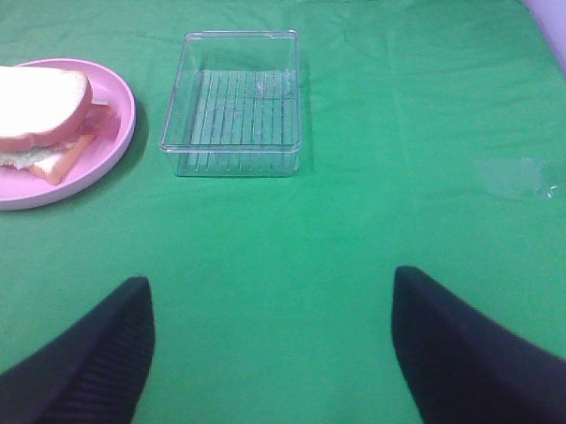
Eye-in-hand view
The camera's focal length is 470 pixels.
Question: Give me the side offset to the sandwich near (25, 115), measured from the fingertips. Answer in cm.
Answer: 22.1 to the left

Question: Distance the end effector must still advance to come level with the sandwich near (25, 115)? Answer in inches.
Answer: 13.5

